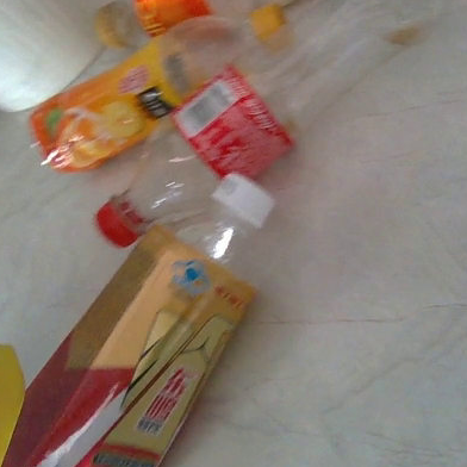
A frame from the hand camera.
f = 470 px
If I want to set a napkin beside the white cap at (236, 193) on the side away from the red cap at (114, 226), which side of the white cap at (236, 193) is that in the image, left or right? Right
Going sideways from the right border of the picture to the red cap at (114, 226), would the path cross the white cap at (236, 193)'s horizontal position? Yes
